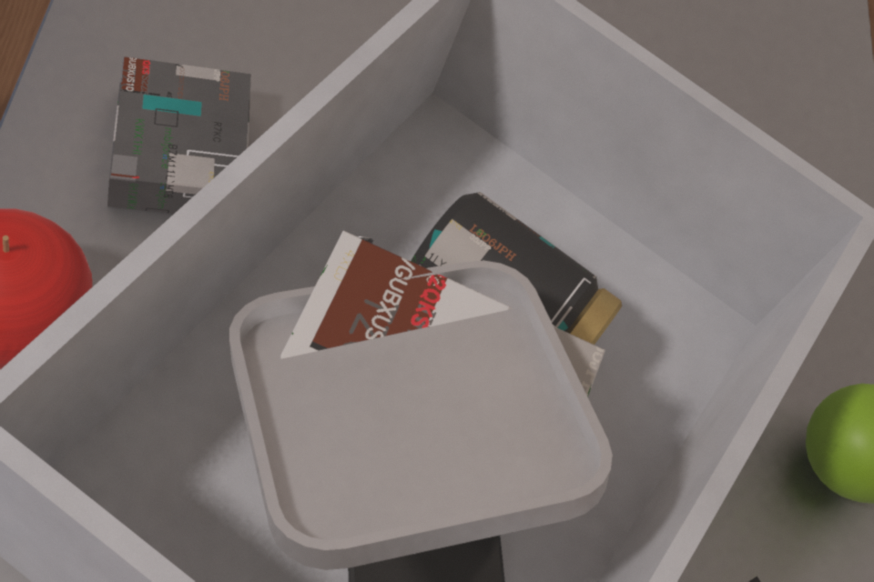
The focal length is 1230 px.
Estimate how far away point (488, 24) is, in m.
0.69
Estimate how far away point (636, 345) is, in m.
0.70
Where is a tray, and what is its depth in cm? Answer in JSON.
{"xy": [417, 427], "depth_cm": 51.1}
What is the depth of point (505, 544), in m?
0.61
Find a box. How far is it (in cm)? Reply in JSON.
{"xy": [174, 132], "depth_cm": 65.8}
